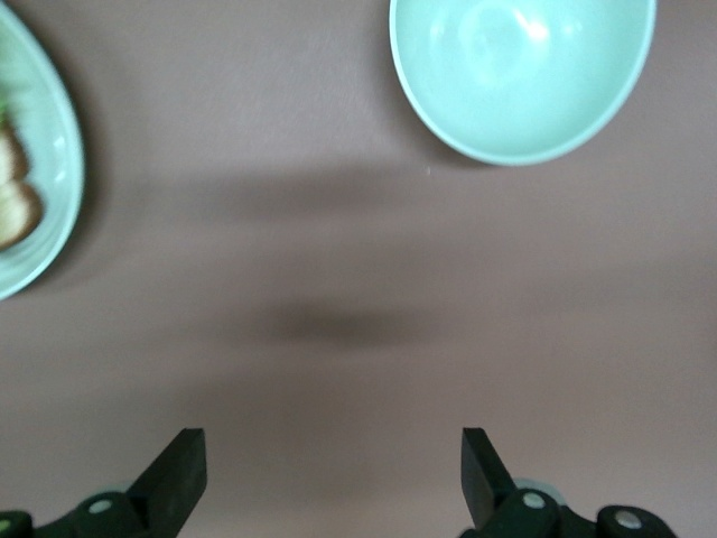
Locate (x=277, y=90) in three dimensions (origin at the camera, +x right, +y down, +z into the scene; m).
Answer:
(-0.051, -0.111, 0.262)

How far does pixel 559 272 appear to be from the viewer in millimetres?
314

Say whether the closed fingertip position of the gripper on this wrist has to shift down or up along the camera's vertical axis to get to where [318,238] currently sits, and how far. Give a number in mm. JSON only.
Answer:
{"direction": "up", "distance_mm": 86}

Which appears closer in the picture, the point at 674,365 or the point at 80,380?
the point at 80,380

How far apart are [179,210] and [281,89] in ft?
0.328

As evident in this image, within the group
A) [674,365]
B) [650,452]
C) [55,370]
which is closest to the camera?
[55,370]

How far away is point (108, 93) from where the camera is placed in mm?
255

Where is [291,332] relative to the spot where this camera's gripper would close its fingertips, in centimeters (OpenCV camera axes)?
(-4.0, -2.1, 14.6)

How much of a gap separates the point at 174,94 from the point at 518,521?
0.895 ft

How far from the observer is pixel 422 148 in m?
0.280

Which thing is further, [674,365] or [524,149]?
[674,365]

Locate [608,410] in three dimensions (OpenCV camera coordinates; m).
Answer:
(0.203, 0.112, 0.354)

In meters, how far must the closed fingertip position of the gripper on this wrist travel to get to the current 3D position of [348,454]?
0.199

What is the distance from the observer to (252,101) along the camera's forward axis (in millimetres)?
263

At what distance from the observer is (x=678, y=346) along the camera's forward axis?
0.341 meters

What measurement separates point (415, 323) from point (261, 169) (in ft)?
0.492

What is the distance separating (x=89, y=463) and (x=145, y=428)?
2.11 inches

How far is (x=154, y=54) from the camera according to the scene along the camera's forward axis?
0.251 metres

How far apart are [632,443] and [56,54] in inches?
19.72

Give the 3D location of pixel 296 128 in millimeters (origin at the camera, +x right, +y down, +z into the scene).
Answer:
(-41, -91, 270)

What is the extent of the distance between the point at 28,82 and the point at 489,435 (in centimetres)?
39.2

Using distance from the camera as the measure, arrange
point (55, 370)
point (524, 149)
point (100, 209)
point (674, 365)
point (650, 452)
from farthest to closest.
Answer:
point (650, 452)
point (674, 365)
point (55, 370)
point (100, 209)
point (524, 149)

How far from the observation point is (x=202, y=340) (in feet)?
1.005

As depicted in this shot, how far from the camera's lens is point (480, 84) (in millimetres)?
257

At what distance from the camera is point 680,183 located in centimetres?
30.1

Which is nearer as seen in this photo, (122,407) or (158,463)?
(158,463)

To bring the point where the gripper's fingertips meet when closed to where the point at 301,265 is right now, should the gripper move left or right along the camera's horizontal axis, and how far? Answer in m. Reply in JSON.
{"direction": "left", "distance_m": 0.031}
